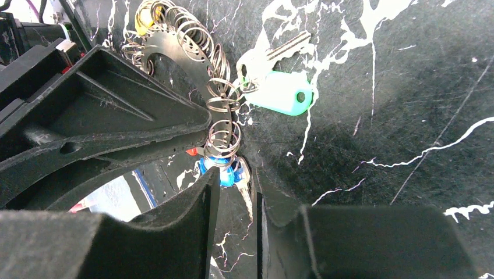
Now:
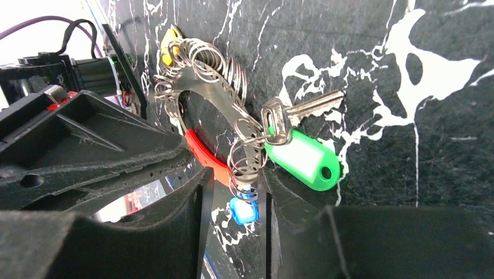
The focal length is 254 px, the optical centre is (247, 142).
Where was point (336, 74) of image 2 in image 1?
[311, 10]
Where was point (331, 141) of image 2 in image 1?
[304, 72]
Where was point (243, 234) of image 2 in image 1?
hidden
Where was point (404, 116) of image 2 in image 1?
[365, 37]
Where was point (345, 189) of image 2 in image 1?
[314, 114]
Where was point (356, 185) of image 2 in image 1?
[324, 107]
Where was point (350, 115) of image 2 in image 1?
[321, 45]
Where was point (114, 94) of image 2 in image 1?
hidden
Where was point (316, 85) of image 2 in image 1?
[293, 23]
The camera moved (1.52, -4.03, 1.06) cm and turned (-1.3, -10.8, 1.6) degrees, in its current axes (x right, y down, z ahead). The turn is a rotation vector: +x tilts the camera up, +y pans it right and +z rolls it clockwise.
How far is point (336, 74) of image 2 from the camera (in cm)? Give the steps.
Match in image 1: (311, 10)
Lens distortion: small
Corrected for the turn = (311, 10) rotated by (1.3, 10.8, -1.6) degrees = (362, -9)
Disparity in y = -9 - 74 = -83 px
Pixels from centre = -9 - 142 = -151 px
Depth = (focal length * move down - pixels from centre * move ahead) / disparity = (254 * (-4.03) - (-151) * 1.06) / (-83) = (-1023.62 - (-160.06)) / (-83) = -863.56 / (-83) = 10.4 cm
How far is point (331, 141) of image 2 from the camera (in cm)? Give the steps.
Match in image 1: (304, 72)
Lens distortion: small
Corrected for the turn = (304, 72) rotated by (1.3, 10.8, -1.6) degrees = (355, 59)
Disparity in y = 59 - 141 = -82 px
Pixels from centre = 59 - 142 = -83 px
Depth = (focal length * move down - pixels from centre * move ahead) / disparity = (254 * (-4.03) - (-83) * 1.06) / (-82) = (-1023.62 - (-87.98)) / (-82) = -935.64 / (-82) = 11.4 cm
